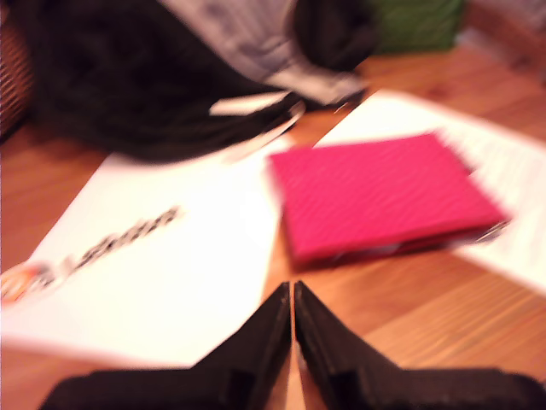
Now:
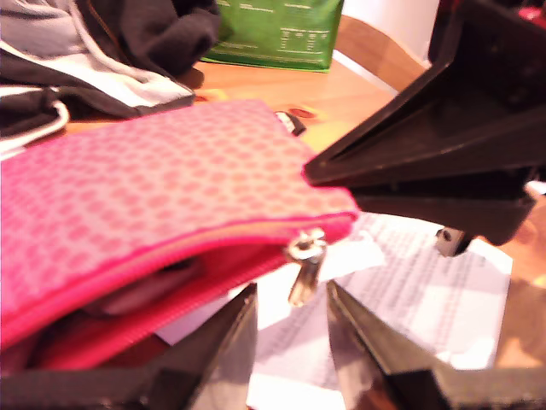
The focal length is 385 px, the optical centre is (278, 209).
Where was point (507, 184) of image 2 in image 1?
out of view
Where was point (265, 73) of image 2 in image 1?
[402, 62]
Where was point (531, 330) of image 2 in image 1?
out of view
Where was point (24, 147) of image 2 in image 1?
[282, 133]
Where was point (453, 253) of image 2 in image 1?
out of view
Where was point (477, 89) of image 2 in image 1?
out of view
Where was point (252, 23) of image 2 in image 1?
[394, 27]
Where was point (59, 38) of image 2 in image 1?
[278, 61]
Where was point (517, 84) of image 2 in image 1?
out of view
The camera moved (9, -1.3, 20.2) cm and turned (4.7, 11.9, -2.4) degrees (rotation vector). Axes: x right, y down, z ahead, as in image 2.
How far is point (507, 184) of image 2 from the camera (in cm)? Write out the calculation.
In image 1: out of view, so can't triangulate
Estimated depth ~ 14.3 cm
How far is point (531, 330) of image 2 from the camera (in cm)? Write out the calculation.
In image 1: out of view, so can't triangulate
Estimated depth ~ 24.3 cm
